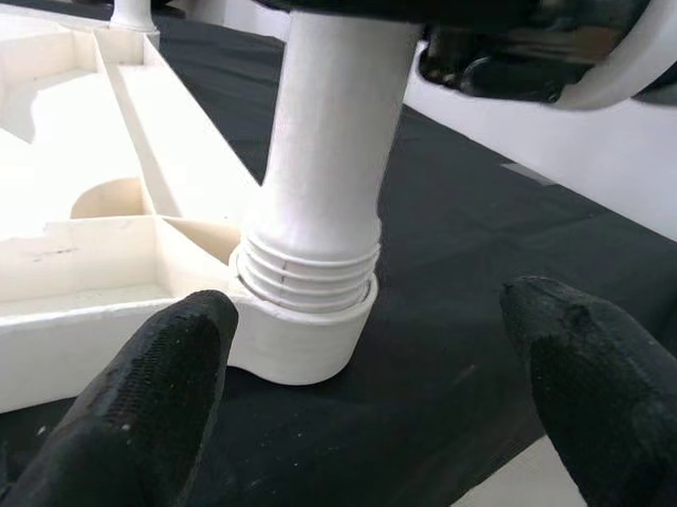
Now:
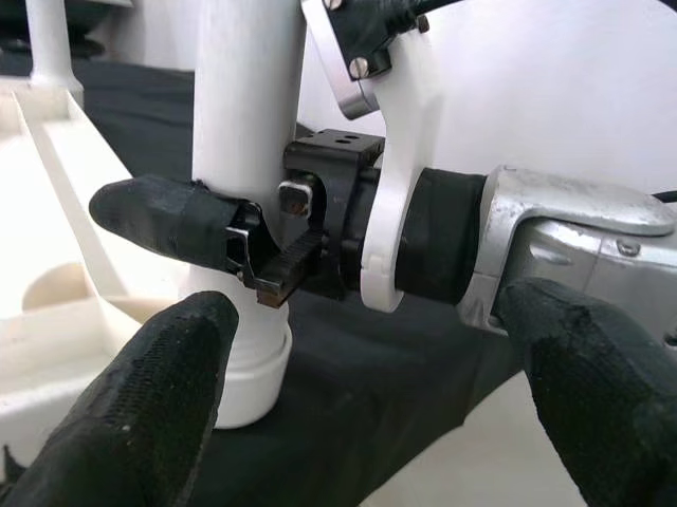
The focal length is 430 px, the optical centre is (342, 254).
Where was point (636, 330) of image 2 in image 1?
on the gripper
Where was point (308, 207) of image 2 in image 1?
moved
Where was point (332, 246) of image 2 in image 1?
moved
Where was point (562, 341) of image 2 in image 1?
on the gripper
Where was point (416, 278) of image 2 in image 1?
moved
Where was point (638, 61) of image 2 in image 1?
out of view
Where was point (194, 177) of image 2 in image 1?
moved
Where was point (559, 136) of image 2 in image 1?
out of view
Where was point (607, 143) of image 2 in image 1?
out of view
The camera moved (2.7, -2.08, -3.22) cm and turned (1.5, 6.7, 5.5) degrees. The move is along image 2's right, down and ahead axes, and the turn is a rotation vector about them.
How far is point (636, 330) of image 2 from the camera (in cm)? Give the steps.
In image 1: it moves with the camera, so can't triangulate
Estimated depth ≈ 7.1 cm
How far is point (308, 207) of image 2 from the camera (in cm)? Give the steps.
In image 1: it moved, so can't triangulate
Estimated depth ≈ 14.9 cm
